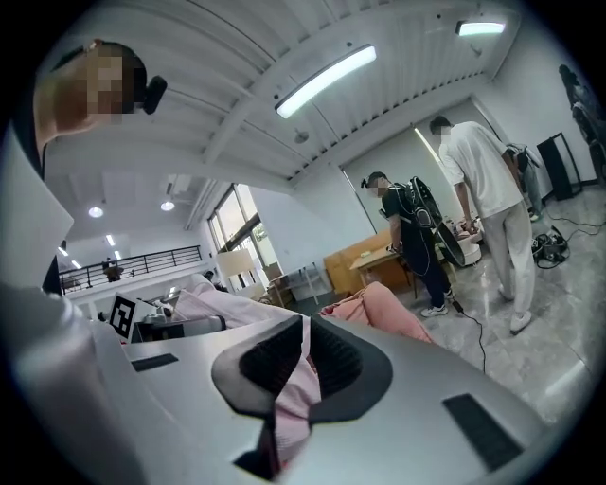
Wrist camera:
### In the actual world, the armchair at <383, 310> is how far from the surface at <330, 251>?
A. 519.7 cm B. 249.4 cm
B.

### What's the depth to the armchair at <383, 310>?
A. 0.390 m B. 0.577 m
B.

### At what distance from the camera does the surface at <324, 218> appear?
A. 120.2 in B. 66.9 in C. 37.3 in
A.

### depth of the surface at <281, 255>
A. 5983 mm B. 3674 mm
B.

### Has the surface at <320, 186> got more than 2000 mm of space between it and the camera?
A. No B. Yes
B.

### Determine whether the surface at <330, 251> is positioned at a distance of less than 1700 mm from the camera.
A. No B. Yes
A.

